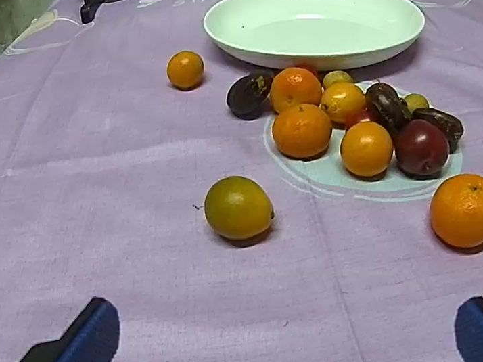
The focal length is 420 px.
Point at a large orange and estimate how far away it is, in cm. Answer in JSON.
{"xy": [294, 86], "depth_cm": 33.0}
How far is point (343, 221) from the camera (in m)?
0.26
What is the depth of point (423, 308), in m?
0.21
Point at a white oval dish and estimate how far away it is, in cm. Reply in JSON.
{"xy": [320, 24], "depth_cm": 49.6}
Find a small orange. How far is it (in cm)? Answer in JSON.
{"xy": [463, 214], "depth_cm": 22.4}
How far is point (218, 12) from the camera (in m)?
0.48
